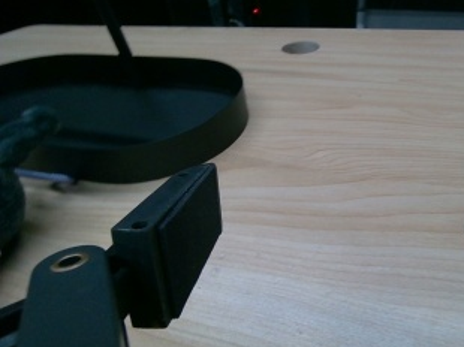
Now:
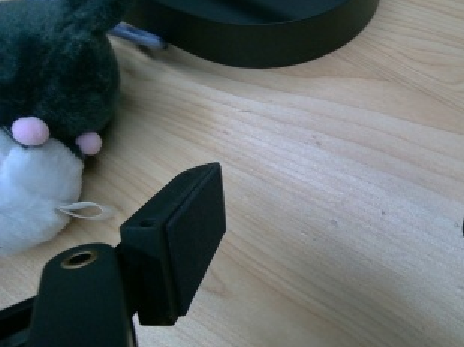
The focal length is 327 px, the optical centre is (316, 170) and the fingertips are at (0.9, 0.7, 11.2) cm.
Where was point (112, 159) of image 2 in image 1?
[9, 275]
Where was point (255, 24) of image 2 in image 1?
[142, 143]
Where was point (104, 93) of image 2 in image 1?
[3, 208]
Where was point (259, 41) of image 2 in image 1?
[149, 156]
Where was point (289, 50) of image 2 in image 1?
[176, 160]
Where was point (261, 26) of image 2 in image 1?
[146, 143]
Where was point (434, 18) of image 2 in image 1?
[289, 122]
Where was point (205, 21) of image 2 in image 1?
[103, 150]
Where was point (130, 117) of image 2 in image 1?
[35, 238]
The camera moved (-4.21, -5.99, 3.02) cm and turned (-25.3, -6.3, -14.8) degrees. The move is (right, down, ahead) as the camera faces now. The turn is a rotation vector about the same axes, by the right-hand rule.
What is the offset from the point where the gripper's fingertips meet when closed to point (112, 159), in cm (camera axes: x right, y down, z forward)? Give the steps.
Same point in image 1: (9, 275)
Lens distortion: small
Without the rotation = (9, 275) rotated by (25.3, 6.3, 14.8) degrees = (71, 55)
Parallax in y = 55 - 159 = -104 px
Pixels from centre = 55 - 170 = -115 px
Depth = (focal length * move down - pixels from centre * move ahead) / parallax = (327 * (-5.99) - (-115) * 3.02) / (-104) = (-1958.73 - (-347.3)) / (-104) = -1611.43 / (-104) = 15.5 cm
Right of the camera = (x - centre x) * depth / focal length = (112 - 316) * 15.5 / 327 = -9.7 cm
Down from the camera = (y - centre y) * depth / focal length = (159 - 170) * 15.5 / 327 = -0.5 cm
Offset = (right, down, depth) - fingertips = (-9.7, -0.5, 15.5) - (0.9, 0.7, 11.2) = (-10.6, -1.2, 4.3) cm
If I closed now, would that point be between the fingertips? no
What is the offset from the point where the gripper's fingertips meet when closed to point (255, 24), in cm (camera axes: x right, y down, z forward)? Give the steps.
Same point in image 1: (142, 143)
Lens distortion: small
Without the rotation = (142, 143) rotated by (25.3, 6.3, 14.8) degrees = (194, -59)
Parallax in y = -59 - 24 = -83 px
Pixels from centre = -59 - 170 = -229 px
Depth = (focal length * move down - pixels from centre * move ahead) / parallax = (327 * (-5.99) - (-229) * 3.02) / (-83) = (-1958.73 - (-691.58)) / (-83) = -1267.15 / (-83) = 15.3 cm
Right of the camera = (x - centre x) * depth / focal length = (255 - 316) * 15.3 / 327 = -2.9 cm
Down from the camera = (y - centre y) * depth / focal length = (24 - 170) * 15.3 / 327 = -6.8 cm
Offset = (right, down, depth) - fingertips = (-2.9, -6.8, 15.3) - (0.9, 0.7, 11.2) = (-3.8, -7.5, 4.1) cm
If I closed now, would that point be between the fingertips? no
